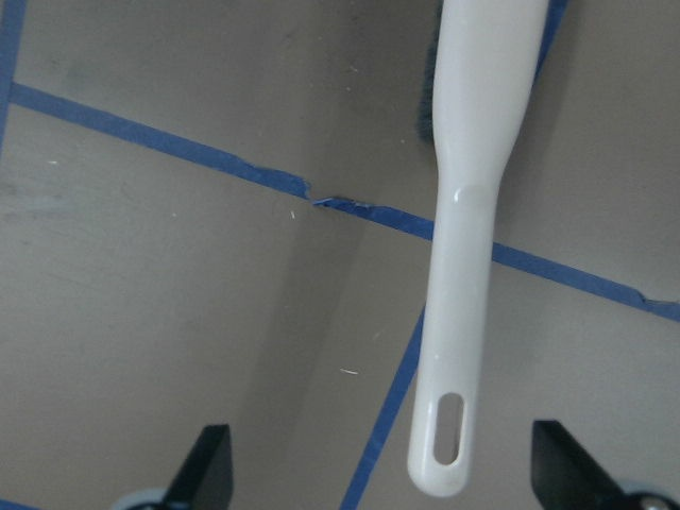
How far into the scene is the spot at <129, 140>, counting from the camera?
9.5 inches.
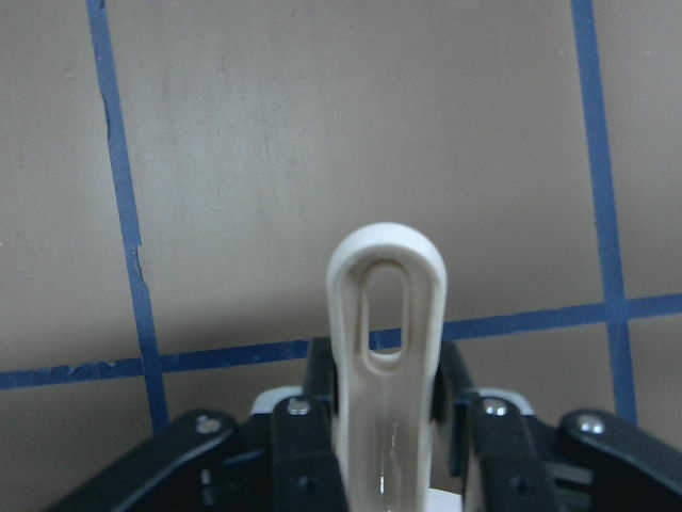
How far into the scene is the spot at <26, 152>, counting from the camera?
10.4 inches.
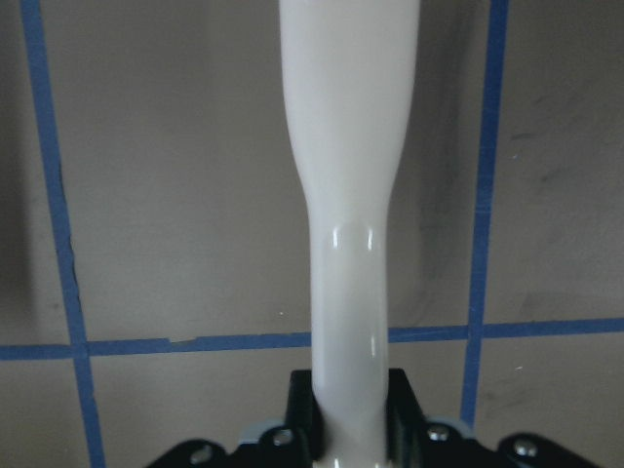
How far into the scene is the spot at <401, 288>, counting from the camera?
10.9 inches.
